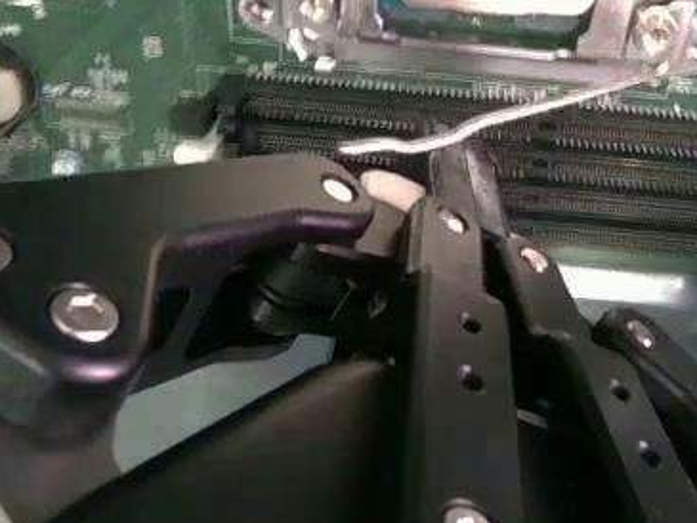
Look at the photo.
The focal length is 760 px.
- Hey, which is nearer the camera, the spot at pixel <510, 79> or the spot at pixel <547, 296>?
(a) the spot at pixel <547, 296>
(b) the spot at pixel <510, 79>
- a
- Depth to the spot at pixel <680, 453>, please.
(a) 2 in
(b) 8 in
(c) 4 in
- c
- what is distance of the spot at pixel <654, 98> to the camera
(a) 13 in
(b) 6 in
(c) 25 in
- b
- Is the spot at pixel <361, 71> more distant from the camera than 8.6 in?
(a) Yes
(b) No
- b
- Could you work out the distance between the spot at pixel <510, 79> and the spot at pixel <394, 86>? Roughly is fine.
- 1 in
